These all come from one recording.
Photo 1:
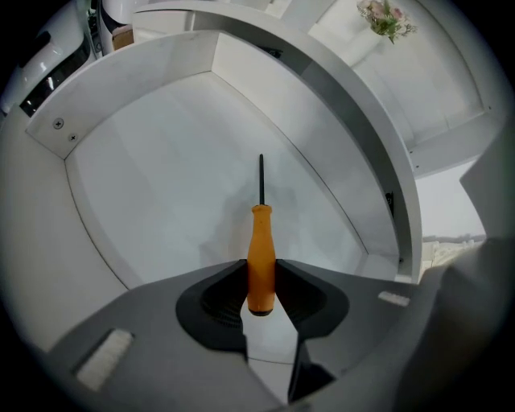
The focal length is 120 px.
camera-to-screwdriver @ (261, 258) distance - 95 millimetres.
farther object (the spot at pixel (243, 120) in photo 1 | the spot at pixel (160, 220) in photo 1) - The spot at pixel (243, 120) in photo 1.
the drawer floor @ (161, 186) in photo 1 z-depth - 115 millimetres.
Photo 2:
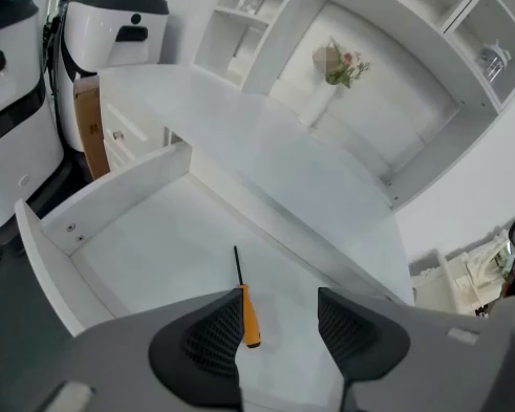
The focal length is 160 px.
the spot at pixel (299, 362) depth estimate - 209 millimetres.
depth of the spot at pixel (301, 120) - 536 millimetres.
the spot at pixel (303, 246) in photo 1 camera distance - 172 millimetres.
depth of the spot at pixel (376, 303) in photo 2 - 54 millimetres.
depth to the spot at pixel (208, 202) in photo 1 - 134 millimetres.
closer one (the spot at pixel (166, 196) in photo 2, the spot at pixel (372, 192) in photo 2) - The spot at pixel (166, 196) in photo 2.
